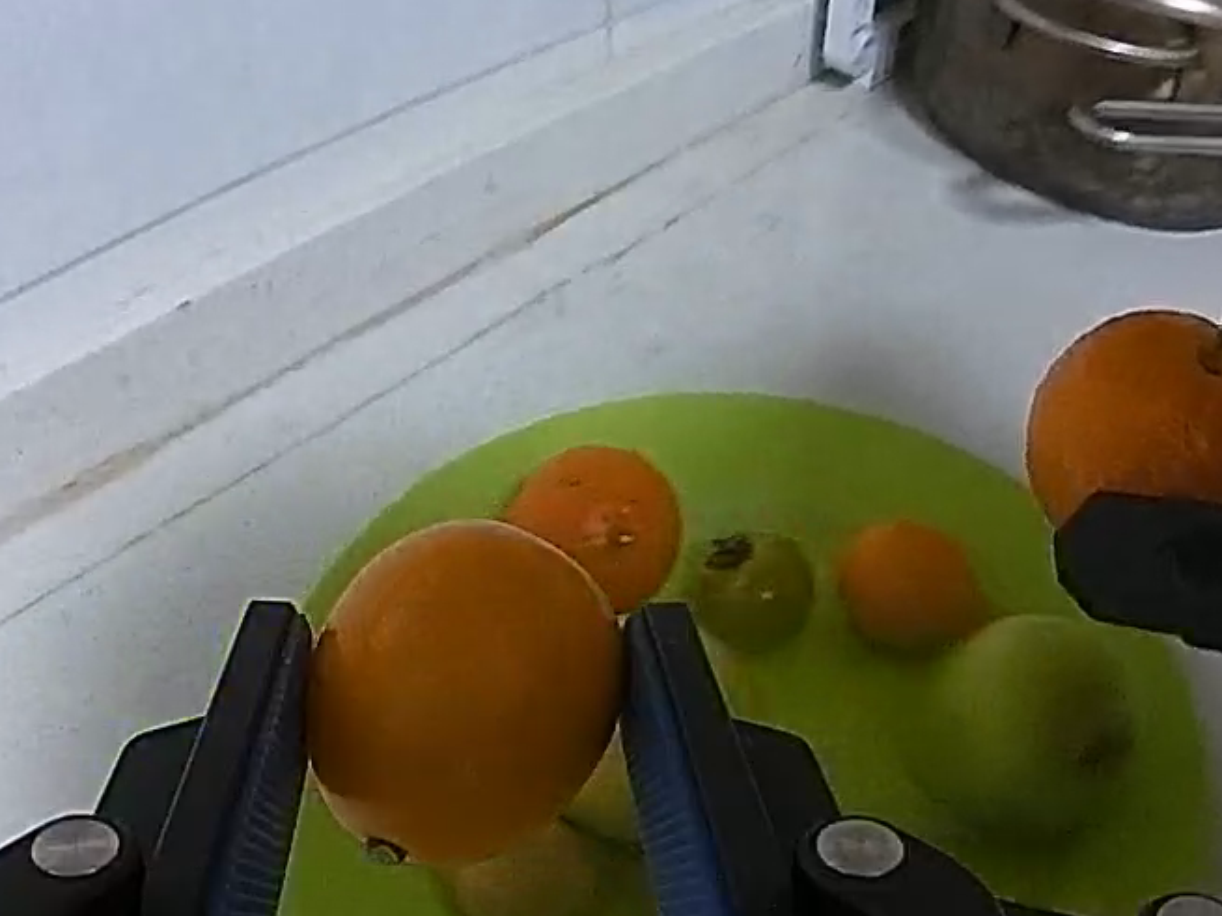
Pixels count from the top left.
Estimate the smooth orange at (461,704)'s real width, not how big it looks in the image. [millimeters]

31 millimeters

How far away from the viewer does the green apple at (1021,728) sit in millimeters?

204 millimeters

